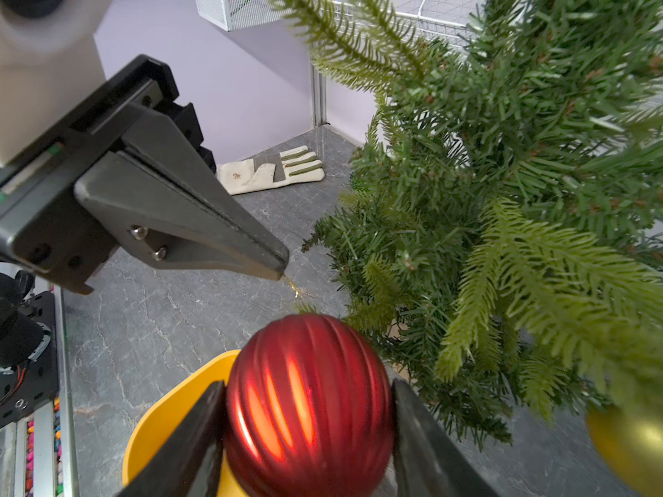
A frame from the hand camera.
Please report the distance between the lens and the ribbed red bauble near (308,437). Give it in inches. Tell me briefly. Its depth is about 2.7 inches.
